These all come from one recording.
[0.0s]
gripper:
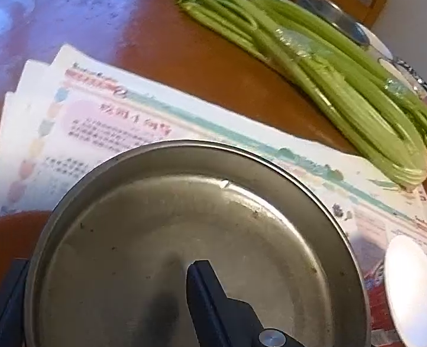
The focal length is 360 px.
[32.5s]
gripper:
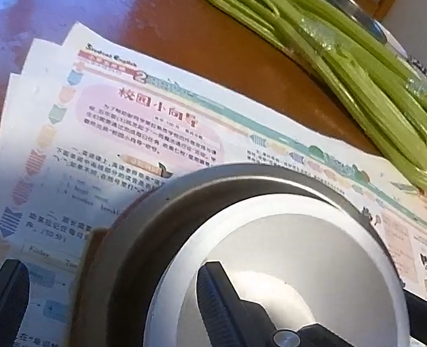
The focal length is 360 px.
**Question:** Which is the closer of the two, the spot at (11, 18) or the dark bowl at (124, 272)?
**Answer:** dark bowl at (124, 272)

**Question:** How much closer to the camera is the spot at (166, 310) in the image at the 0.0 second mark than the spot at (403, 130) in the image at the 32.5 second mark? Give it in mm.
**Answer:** 279

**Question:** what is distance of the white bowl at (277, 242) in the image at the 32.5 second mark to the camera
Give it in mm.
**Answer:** 154

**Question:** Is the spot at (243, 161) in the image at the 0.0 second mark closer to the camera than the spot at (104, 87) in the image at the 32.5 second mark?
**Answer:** Yep.

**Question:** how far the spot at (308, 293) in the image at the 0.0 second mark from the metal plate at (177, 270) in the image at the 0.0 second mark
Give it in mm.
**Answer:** 62

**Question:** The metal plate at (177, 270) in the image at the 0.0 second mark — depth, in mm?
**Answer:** 135

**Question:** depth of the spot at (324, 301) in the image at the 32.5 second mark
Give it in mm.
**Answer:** 159

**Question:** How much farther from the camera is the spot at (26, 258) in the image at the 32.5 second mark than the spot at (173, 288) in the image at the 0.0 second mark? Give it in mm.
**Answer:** 21

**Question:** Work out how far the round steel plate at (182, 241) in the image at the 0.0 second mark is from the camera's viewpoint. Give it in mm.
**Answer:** 142

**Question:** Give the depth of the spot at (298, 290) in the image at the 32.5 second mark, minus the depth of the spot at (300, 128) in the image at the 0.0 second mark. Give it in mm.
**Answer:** -249

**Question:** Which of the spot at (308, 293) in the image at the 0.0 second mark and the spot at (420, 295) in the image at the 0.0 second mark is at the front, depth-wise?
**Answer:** spot at (308, 293) in the image at the 0.0 second mark

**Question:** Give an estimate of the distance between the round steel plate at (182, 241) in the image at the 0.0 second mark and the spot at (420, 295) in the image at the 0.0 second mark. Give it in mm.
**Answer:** 275

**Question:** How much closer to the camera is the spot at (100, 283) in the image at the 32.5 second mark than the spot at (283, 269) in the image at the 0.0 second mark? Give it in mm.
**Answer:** 23

